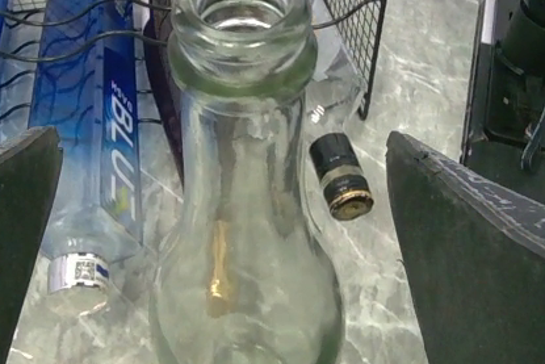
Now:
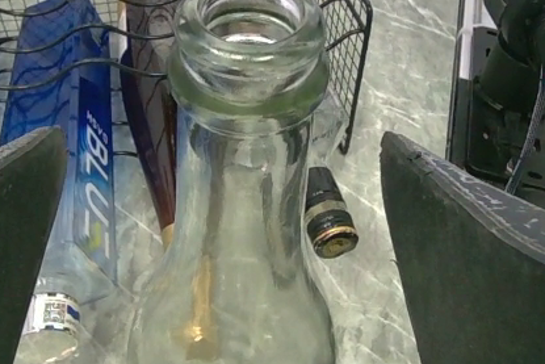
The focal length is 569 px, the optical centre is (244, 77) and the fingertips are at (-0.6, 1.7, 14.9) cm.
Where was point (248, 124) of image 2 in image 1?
[248, 104]
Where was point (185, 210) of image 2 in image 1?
[194, 181]
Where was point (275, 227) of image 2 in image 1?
[279, 193]
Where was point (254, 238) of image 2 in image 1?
[263, 203]
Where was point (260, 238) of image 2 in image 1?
[268, 203]
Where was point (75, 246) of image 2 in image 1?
[102, 209]
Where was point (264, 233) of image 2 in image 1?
[270, 198]
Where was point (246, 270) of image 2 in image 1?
[258, 232]
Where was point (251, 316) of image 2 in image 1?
[265, 275]
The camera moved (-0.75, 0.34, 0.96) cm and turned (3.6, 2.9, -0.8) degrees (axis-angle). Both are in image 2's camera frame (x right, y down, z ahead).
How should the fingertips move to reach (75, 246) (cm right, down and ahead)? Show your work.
Same point in image 1: (102, 209)
Lens distortion: small
With the camera's turn undone = (102, 209) rotated by (-3.6, -2.9, 0.8) degrees = (66, 247)
Parallax in x = 66 - 75 = -9 px, too small to triangulate
Estimated depth: about 31.1 cm
Right of the camera = (x - centre x) * depth / focal length = (75 - 244) * 31.1 / 569 = -9.2 cm
Down from the camera = (y - centre y) * depth / focal length = (246 - 77) * 31.1 / 569 = 9.2 cm
Offset = (right, down, depth) - fingertips = (-9.2, 9.2, 31.1) - (-0.6, 1.7, 14.9) = (-8.6, 7.5, 16.2) cm
Between the fingers? no
